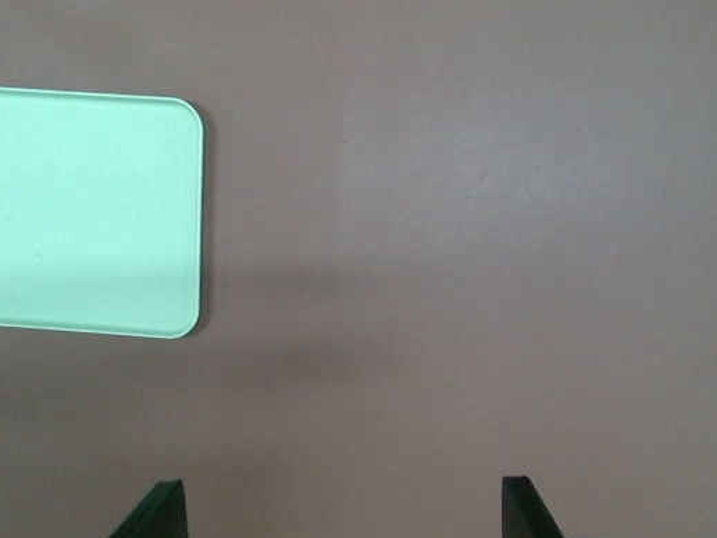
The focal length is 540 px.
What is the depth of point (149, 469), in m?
0.65
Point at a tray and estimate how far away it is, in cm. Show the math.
Pixel: (66, 193)
Edge pixels: (57, 328), (72, 92)
Apparent size = √((72 - 57)² + (328 - 92)²) = 236 px
Physical size ≈ 26.7 cm
Depth = focal length · physical size / apparent size = 540 · 26.7 / 236 = 61.1 cm
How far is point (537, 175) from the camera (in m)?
0.58
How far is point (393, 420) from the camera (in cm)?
62.7
